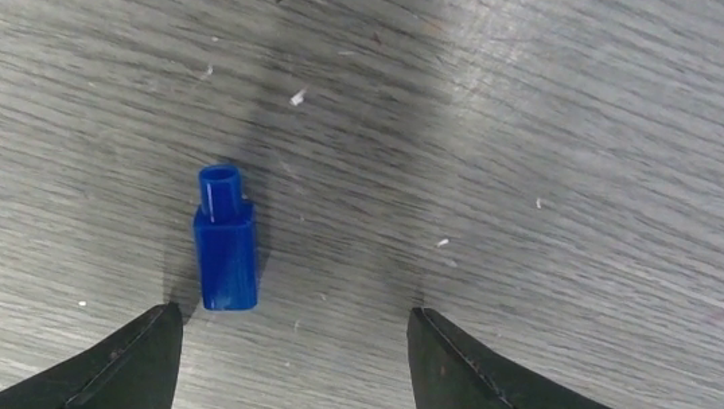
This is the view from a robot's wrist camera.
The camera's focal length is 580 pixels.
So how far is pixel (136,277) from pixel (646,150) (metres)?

0.122 metres

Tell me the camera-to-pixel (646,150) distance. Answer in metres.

0.136 metres

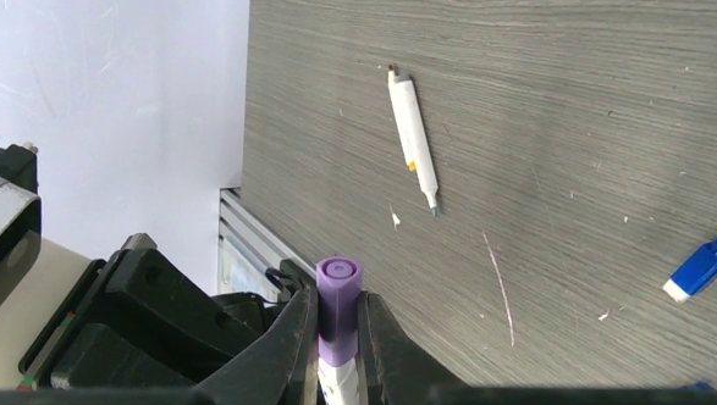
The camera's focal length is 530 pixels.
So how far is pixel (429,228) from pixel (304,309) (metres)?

0.295 metres

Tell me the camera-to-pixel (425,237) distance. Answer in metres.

0.414 metres

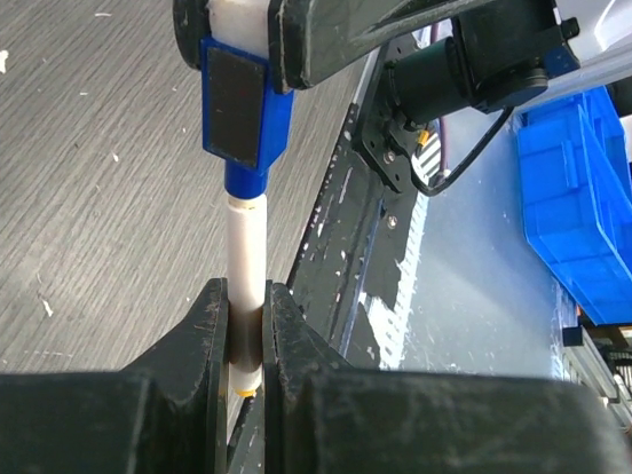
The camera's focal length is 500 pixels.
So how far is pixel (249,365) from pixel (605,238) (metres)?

0.644 metres

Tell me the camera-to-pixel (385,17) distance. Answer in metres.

0.088 metres

